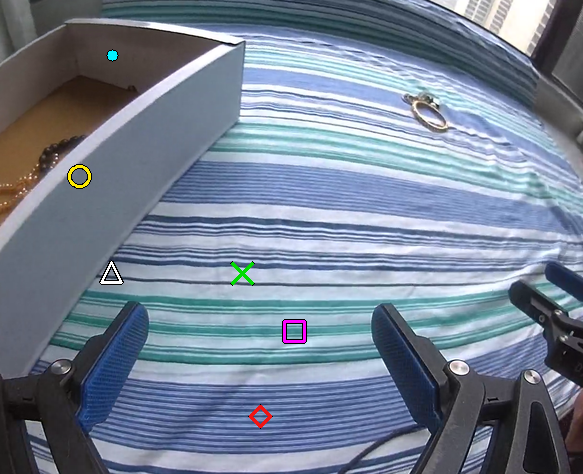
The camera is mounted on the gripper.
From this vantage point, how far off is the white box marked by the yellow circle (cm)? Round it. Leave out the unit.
14

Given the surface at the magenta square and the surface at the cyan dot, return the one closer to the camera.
surface at the magenta square

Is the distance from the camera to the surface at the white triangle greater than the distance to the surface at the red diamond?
Yes

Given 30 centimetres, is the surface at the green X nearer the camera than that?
Yes

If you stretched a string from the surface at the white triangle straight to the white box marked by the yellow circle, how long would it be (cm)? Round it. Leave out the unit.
9

